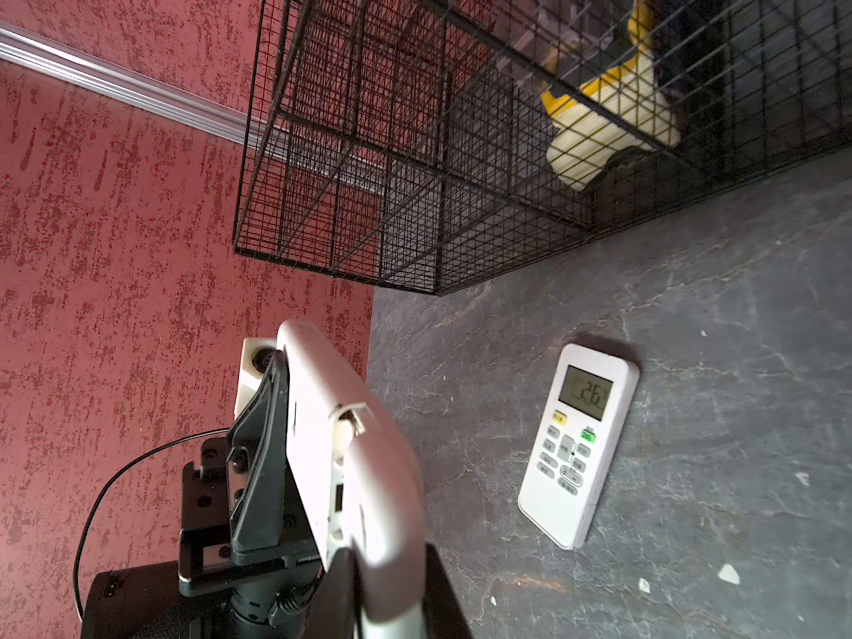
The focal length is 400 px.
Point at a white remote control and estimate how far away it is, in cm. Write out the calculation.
Pixel: (595, 379)
Edges: (545, 533), (603, 353)
Apparent span = √((603 − 545)² + (533 − 353)²) = 189 px
True span ≈ 12.9 cm
Distance = focal length × true span / apparent span = 400 × 12.9 / 189 = 27.3 cm
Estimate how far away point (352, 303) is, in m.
0.750
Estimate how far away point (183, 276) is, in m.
0.629
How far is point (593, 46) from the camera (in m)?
0.215
